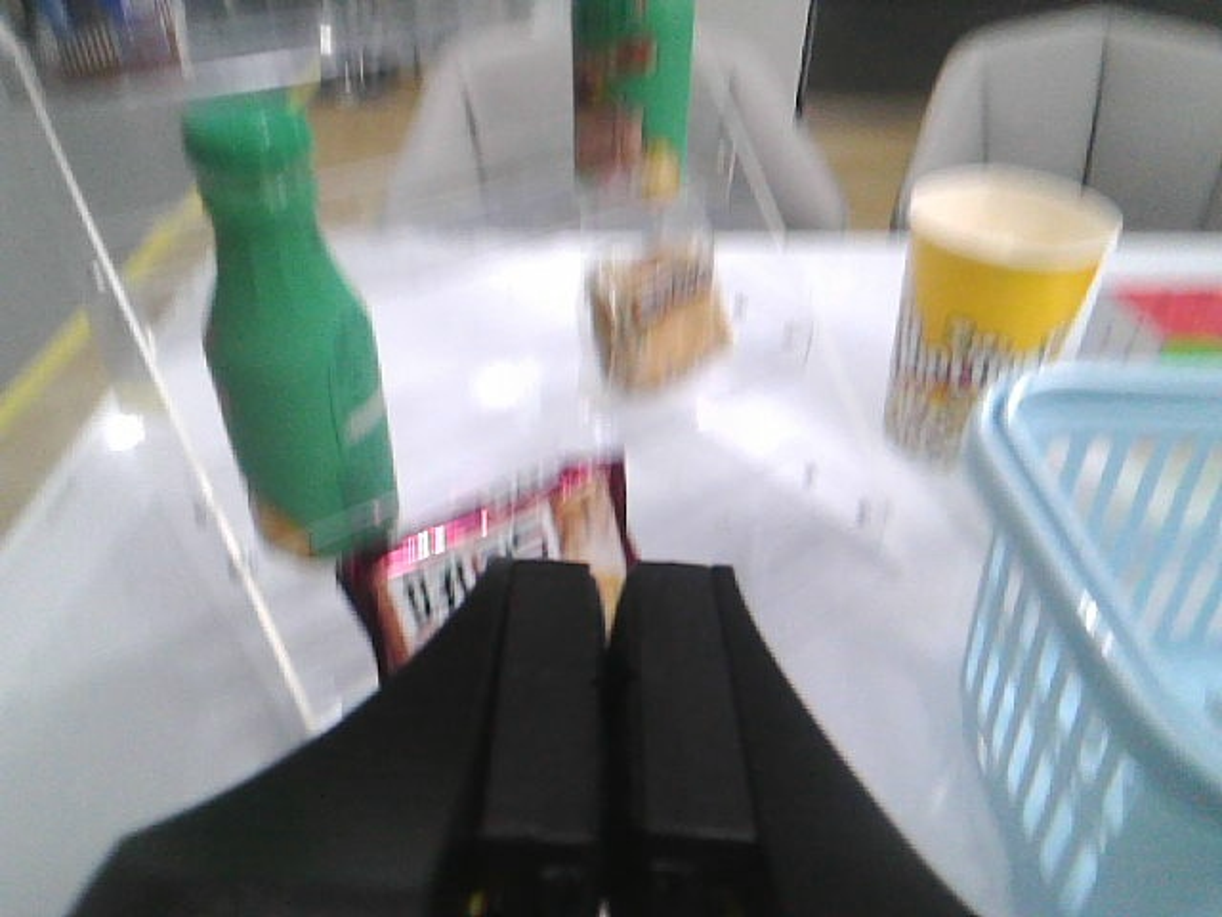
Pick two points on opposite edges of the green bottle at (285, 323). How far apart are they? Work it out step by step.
Actual span: about 5.9 cm
Endpoints: (205, 347), (359, 302)
Span in the image = sqrt((359 - 205)^2 + (347 - 302)^2) = 160 px
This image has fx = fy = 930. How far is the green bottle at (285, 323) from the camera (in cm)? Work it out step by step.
Depth = focal length * actual span / span in the image = 930 * 5.9 / 160 = 34.3 cm
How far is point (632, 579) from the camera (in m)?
0.11
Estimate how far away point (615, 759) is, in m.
0.08
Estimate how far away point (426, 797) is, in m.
0.07
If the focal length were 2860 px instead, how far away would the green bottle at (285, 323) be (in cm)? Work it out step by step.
Depth = focal length * actual span / span in the image = 2860 * 5.9 / 160 = 105.5 cm
